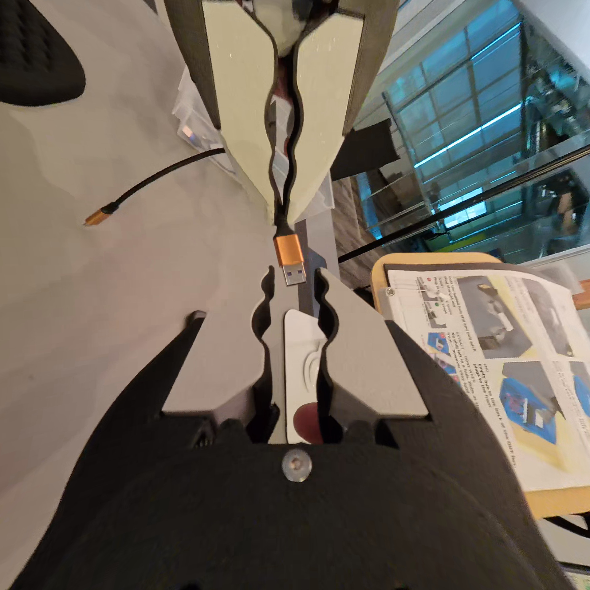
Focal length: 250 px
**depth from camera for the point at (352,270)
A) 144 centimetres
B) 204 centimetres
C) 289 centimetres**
C

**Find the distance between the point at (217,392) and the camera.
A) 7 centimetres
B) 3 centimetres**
A

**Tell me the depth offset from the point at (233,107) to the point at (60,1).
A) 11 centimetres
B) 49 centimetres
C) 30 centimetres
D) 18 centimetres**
D

